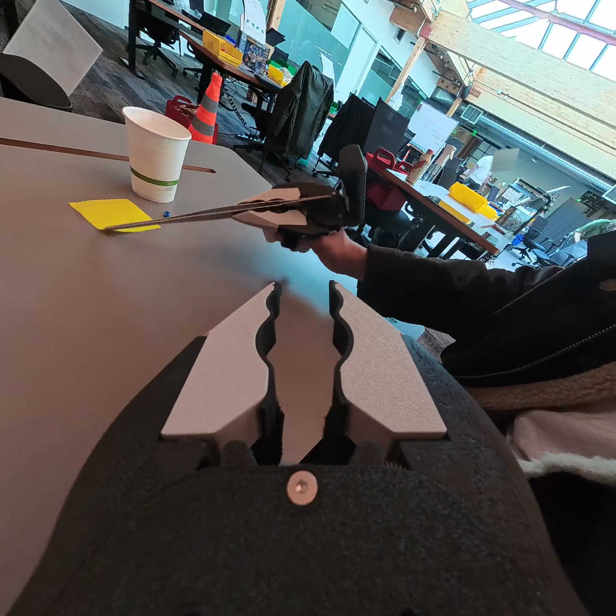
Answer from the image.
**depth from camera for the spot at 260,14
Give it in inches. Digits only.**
100.6

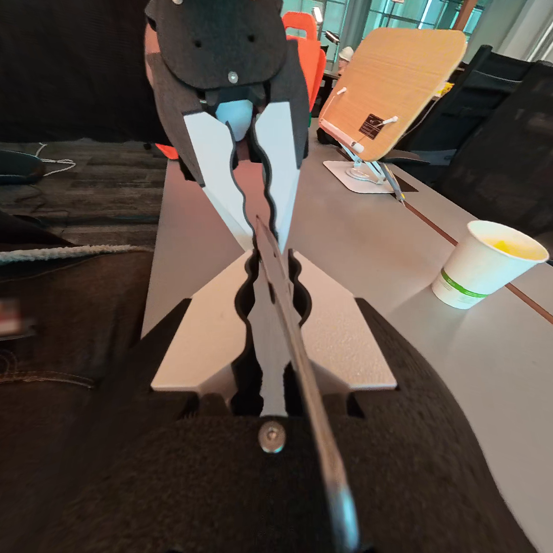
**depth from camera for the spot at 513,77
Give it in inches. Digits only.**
38.2

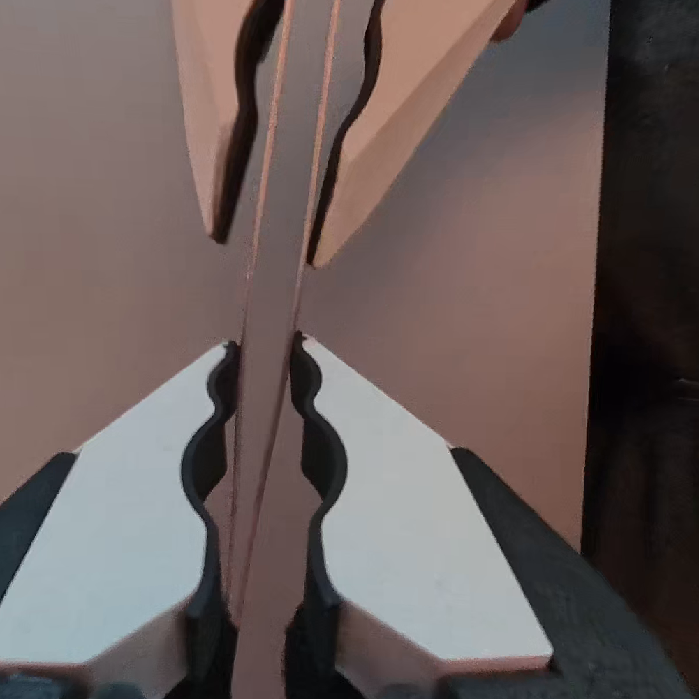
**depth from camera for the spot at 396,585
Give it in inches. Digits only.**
2.8

